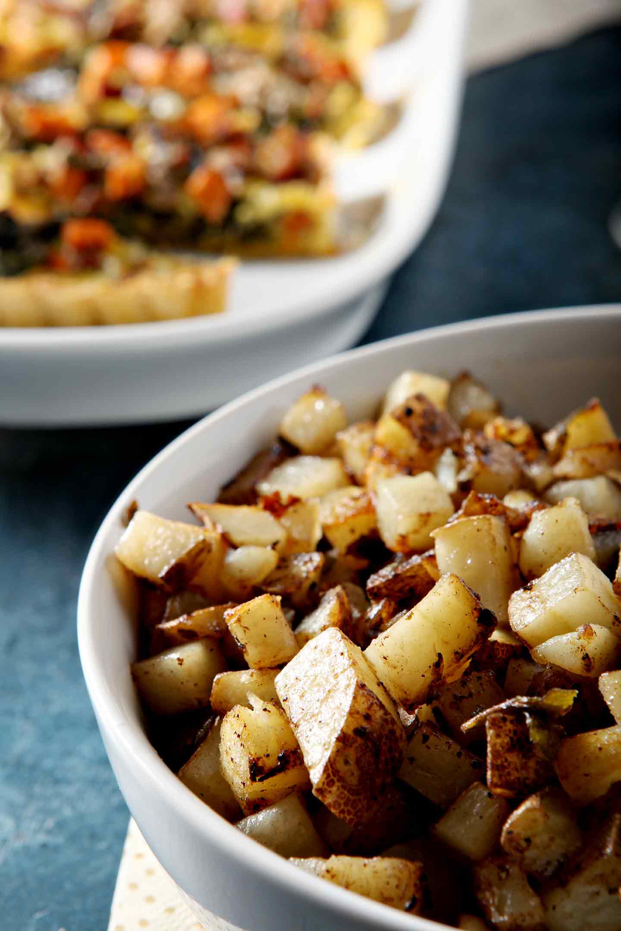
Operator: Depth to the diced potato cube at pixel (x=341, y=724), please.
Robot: 252 mm
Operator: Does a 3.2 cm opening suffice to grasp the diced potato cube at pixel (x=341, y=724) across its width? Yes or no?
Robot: Yes
